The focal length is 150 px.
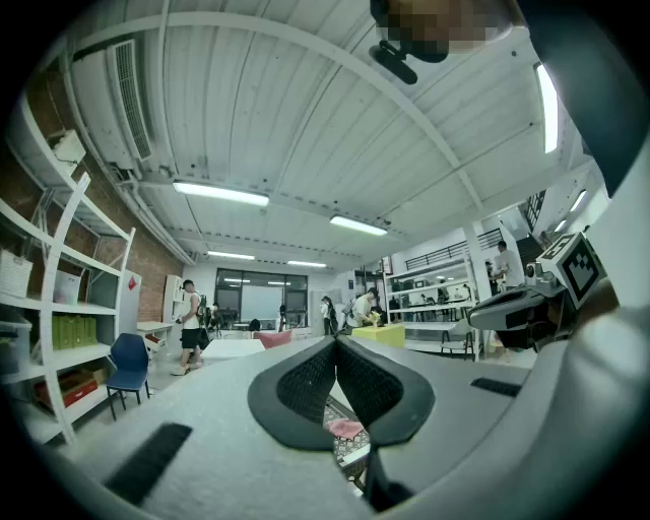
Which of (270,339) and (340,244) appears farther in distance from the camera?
(340,244)

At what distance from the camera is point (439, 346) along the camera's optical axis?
2437 mm

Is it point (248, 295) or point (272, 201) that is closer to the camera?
point (272, 201)

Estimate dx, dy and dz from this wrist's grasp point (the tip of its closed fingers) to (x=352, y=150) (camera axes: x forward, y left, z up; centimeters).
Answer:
(144.1, -25.6, 133.4)

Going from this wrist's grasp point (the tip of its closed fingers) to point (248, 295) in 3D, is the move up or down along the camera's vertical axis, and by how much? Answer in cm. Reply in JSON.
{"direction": "down", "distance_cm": 115.5}

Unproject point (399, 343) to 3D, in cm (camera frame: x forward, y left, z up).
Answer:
(245.5, -126.5, -152.2)

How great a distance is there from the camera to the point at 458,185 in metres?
1.910

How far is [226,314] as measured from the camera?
442.1 cm

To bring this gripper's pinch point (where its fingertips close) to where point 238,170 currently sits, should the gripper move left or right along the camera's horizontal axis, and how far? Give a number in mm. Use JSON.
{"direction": "left", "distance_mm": 1207}

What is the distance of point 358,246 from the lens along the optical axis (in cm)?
432.7

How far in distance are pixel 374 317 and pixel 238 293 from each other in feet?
14.735

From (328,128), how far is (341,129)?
13.6 cm

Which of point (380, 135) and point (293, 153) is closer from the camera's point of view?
point (380, 135)

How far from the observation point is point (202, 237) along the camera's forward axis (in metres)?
2.971

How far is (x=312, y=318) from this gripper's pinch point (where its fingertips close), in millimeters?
5785

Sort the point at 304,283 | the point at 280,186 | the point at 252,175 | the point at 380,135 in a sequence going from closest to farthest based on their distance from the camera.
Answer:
the point at 380,135
the point at 252,175
the point at 280,186
the point at 304,283

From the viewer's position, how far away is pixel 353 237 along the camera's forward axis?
3.756m

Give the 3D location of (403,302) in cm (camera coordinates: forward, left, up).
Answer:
(359.7, -186.1, -105.7)

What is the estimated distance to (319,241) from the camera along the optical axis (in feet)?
12.801

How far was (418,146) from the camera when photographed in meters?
1.417

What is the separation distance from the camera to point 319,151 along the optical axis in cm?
155.3

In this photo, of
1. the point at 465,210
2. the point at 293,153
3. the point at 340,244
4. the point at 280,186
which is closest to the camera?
the point at 293,153

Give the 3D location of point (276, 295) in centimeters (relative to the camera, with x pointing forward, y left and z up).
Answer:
(542.5, 198.0, -128.2)

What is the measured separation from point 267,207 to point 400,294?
10.646ft

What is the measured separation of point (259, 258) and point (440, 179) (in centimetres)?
527.4

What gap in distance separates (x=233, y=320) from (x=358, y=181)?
17.833ft

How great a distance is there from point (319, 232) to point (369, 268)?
3.418 meters
